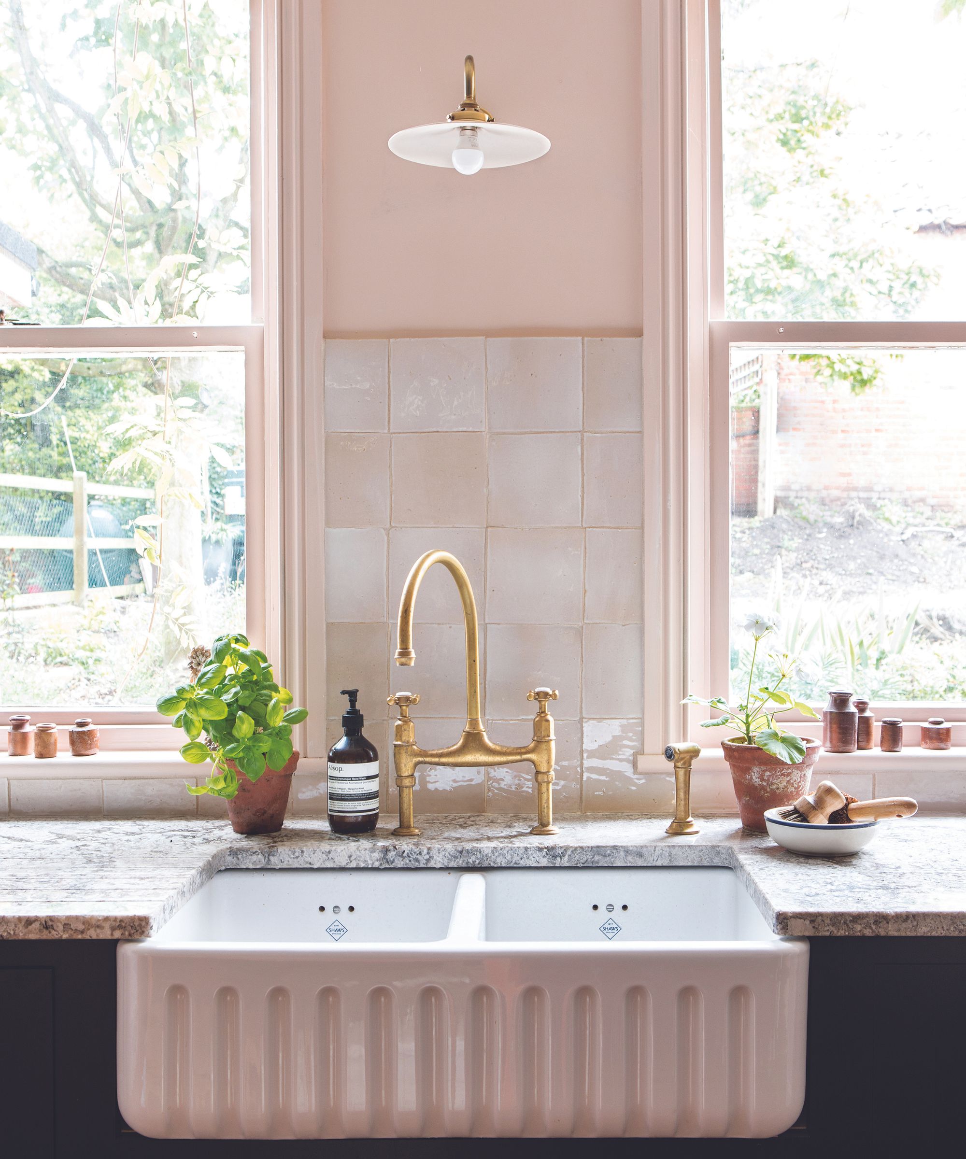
Would the amber glass bottle near 353,775 make it through a 0.2 m-wide passage? -> yes
How wide must the gripper open to fit around the wooden scrub brush near 845,808 (m)? -> 0.04 m
The terracotta plant pot near 767,779, length end to end (m)? -> 0.14 m
What is the distance between the wooden scrub brush near 845,808 and the fluted sink apron near 461,1006, measured point to point (m)? -> 0.61 m
How long is the wooden scrub brush near 845,808 at its longest point (m)? -> 0.18 m
Which of these is bigger in the real scene: the fluted sink apron near 461,1006 or the amber glass bottle near 353,775? -> the fluted sink apron
